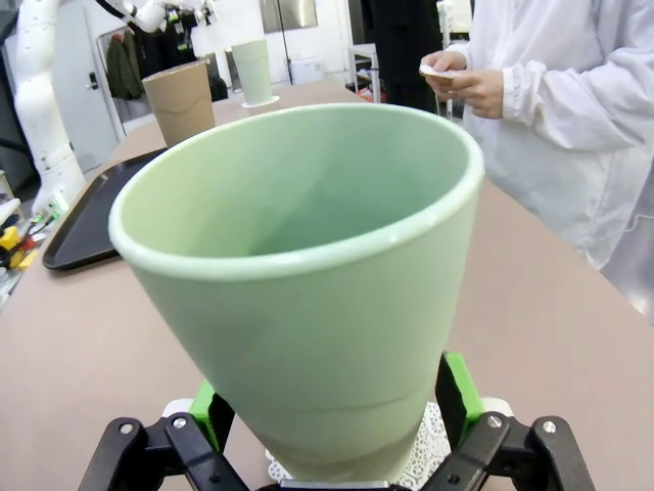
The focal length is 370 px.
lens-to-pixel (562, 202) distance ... 52.5 centimetres
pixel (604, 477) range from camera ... 13.1 centimetres
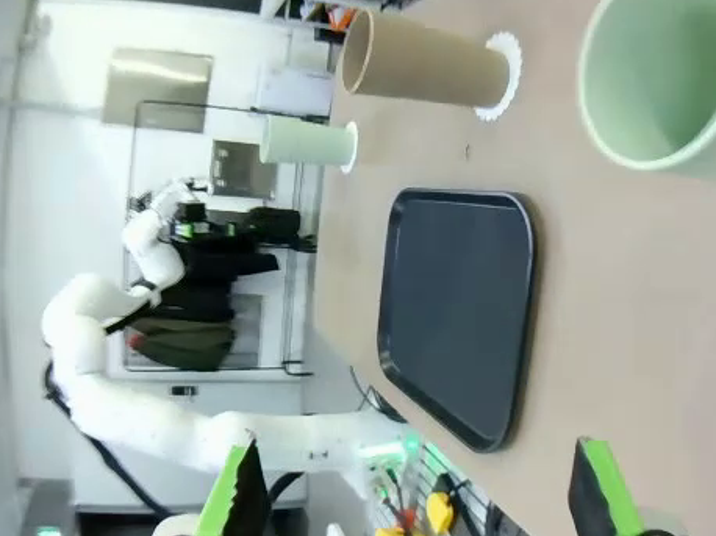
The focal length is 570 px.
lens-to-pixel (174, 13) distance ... 392.0 centimetres
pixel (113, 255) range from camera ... 397.9 centimetres
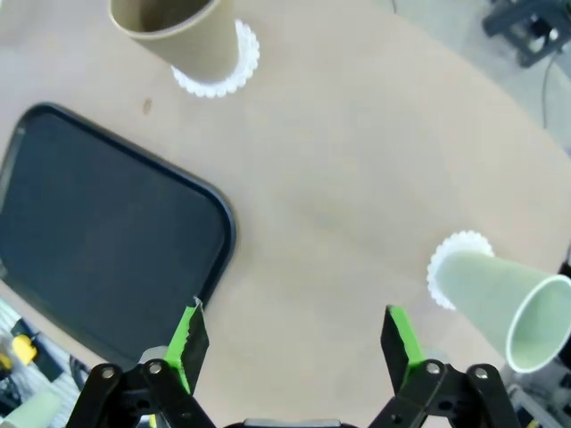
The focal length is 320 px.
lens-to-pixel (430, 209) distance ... 34.0 centimetres
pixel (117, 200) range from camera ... 33.0 centimetres
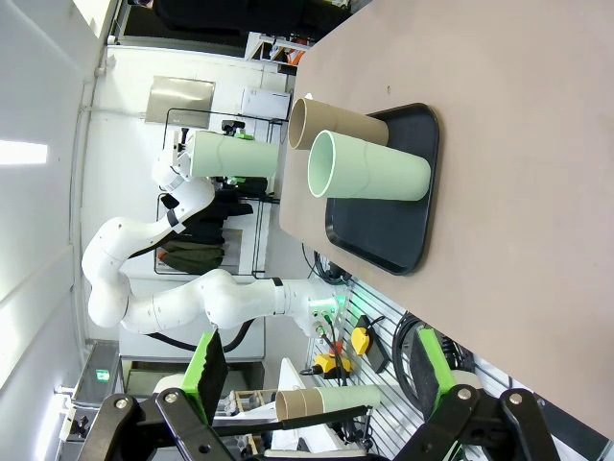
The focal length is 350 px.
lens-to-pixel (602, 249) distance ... 23.5 centimetres
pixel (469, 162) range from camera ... 40.3 centimetres
